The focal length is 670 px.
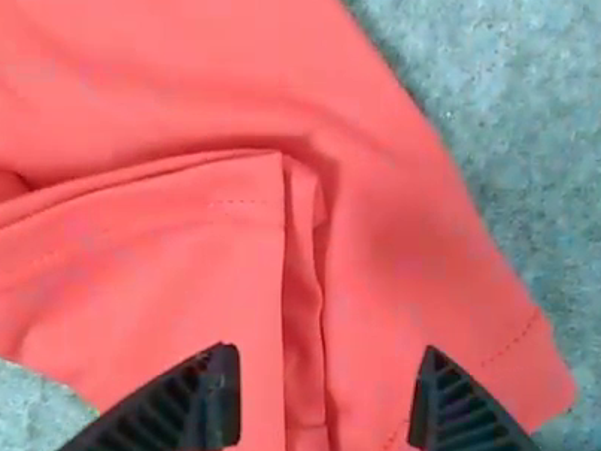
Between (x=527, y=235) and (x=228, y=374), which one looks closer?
(x=228, y=374)

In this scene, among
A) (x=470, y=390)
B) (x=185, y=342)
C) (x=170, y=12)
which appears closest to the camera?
(x=470, y=390)

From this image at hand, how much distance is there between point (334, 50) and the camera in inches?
6.98

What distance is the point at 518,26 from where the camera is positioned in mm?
180

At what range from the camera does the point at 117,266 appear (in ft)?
0.61

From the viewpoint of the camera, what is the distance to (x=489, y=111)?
0.18 metres

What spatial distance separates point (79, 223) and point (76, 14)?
0.05 m

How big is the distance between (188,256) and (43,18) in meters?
0.07

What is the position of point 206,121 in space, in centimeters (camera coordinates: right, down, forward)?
(-2.5, -2.7, 17.9)

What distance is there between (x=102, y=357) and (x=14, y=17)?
95 mm

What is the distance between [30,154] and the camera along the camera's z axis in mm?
178

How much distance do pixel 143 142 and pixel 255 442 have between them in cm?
9.4

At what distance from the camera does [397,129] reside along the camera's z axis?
18.4 cm

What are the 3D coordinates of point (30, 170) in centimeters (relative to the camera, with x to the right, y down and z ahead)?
(-7.2, -1.4, 17.9)

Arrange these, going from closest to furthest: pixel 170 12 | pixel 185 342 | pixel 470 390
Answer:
pixel 470 390, pixel 170 12, pixel 185 342

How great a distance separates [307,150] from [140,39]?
0.168 feet

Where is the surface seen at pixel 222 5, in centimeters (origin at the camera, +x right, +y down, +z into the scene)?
(-2.0, -5.5, 17.2)

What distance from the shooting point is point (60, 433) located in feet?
0.66

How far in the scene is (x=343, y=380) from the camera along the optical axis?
0.20m

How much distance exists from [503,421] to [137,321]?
119 millimetres

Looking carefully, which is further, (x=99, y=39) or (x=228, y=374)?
(x=99, y=39)

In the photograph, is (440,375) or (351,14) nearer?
(440,375)

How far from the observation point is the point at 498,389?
200 mm
